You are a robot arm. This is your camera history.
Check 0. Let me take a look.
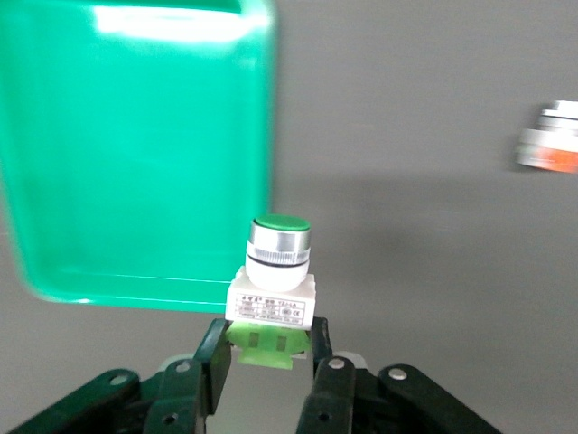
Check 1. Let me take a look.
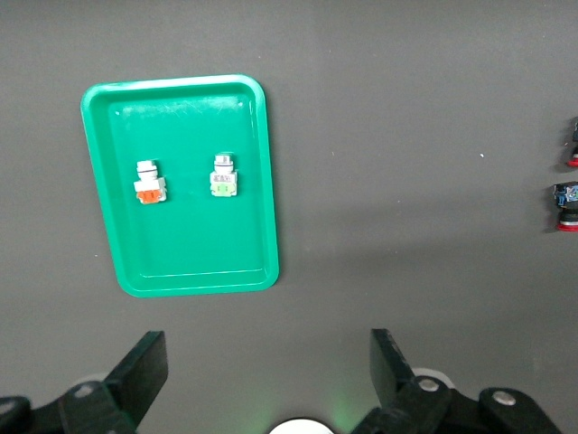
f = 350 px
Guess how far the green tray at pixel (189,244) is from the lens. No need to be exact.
The green tray at pixel (189,244) sits about 581 millimeters away.
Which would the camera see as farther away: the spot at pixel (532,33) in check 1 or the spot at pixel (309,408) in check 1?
The spot at pixel (309,408) in check 1 is deeper.
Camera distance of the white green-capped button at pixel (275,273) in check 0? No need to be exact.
I'd say 146 millimeters.
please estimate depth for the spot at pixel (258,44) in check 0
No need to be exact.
The camera is 317 millimeters from the spot at pixel (258,44) in check 0.
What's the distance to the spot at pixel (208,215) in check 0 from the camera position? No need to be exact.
384 millimeters or so.
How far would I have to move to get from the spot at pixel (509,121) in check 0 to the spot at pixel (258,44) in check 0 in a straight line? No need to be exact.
They're about 255 millimeters apart.
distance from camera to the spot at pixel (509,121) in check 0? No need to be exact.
Somewhere near 345 millimeters.
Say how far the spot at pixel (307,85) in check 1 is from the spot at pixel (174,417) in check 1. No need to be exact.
About 656 millimeters apart.
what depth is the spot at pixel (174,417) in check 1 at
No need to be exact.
I'd estimate 678 millimeters.
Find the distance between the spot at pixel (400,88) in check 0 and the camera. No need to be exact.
I'd say 337 millimeters.
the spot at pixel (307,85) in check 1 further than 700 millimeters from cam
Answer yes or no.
No
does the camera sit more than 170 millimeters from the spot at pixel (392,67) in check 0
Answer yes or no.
Yes
